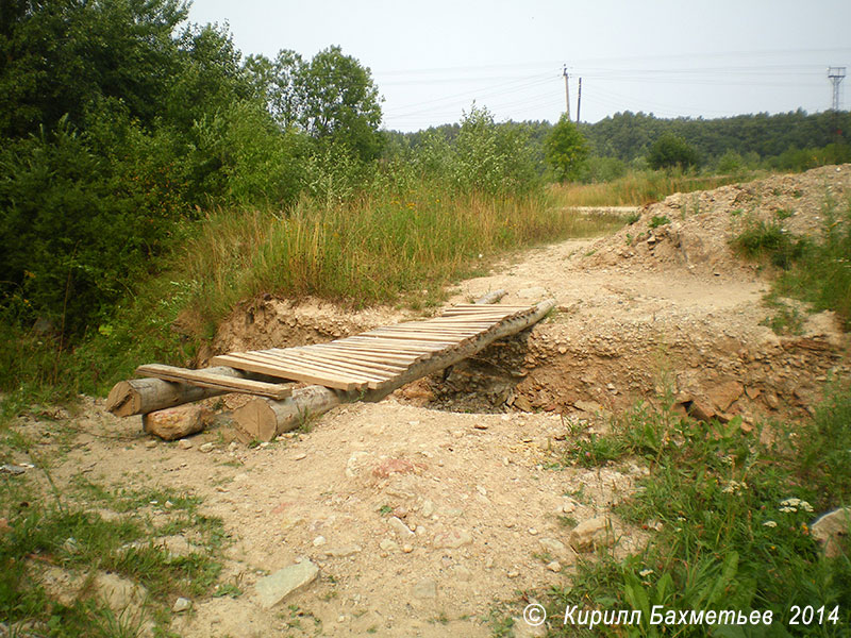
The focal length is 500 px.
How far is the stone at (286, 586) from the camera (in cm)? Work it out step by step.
Opposite edges: (255, 601), (315, 563)
Actual size ≈ 25.6 cm
Apparent size = √((315 − 255)² + (601 − 563)²) = 71 px
Distance from the camera = focal length × actual size ÷ apparent size = 500 × 25.6 ÷ 71 = 180.3 cm
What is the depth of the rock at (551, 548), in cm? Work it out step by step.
Opposite edges: (539, 539), (566, 553)
Actual size ≈ 12.6 cm
Apparent size = √((566 − 539)² + (553 − 539)²) = 30 px
Distance from the camera = focal length × actual size ÷ apparent size = 500 × 12.6 ÷ 30 = 210.0 cm
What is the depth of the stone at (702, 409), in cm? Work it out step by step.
Opposite edges: (689, 405), (716, 414)
Actual size ≈ 23.6 cm
Apparent size = √((716 − 689)² + (414 − 405)²) = 28 px
Distance from the camera = focal length × actual size ÷ apparent size = 500 × 23.6 ÷ 28 = 421.4 cm
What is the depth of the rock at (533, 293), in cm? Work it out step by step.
Opposite edges: (517, 293), (546, 292)
Actual size ≈ 33.1 cm
Apparent size = √((546 − 517)² + (293 − 292)²) = 29 px
Distance from the camera = focal length × actual size ÷ apparent size = 500 × 33.1 ÷ 29 = 570.7 cm
